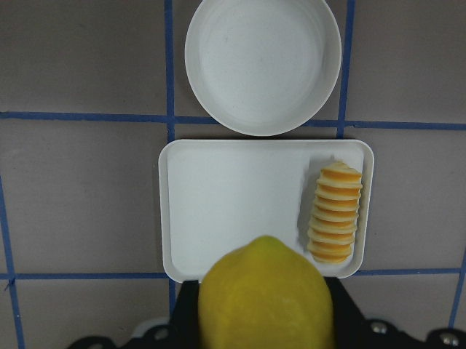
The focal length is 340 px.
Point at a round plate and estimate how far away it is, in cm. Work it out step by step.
Location: (261, 65)
Endpoints: (186, 68), (339, 68)
Size in the image = 339 - 186 = 153 px
True size ≈ 19.5 cm
Depth = focal length * true size / size in the image = 340 * 19.5 / 153 = 43.3 cm
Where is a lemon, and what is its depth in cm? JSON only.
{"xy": [266, 295], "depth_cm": 12.4}
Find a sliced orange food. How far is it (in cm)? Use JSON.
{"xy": [334, 213], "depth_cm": 46.4}
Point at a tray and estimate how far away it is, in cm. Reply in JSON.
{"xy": [234, 203], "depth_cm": 49.4}
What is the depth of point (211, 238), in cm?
50.5
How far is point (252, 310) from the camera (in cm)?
12.1
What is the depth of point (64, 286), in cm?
51.2
